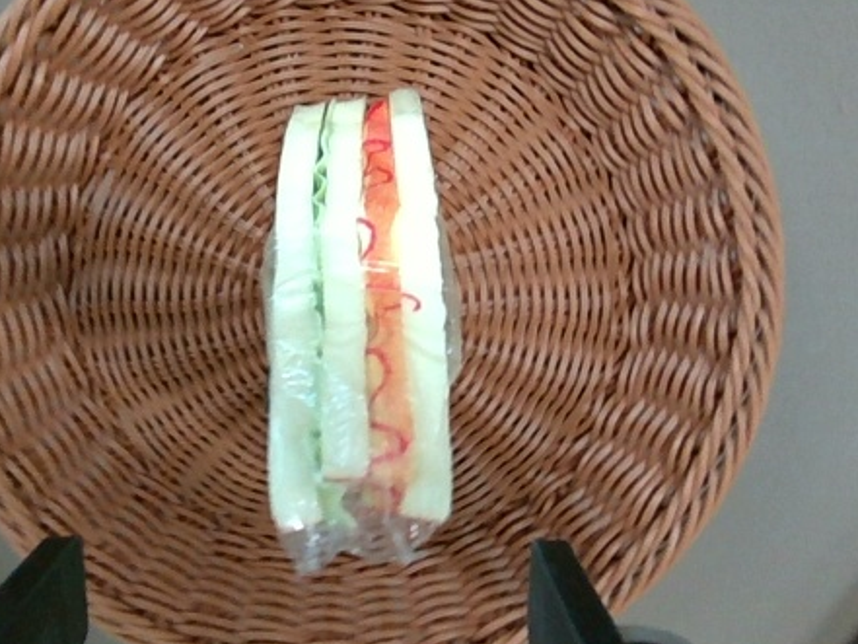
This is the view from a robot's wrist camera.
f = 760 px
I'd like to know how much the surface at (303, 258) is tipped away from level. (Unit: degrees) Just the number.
43
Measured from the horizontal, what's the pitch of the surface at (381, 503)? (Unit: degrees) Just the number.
12
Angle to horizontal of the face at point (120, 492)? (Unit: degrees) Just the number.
58
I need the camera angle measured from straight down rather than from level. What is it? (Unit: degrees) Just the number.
11
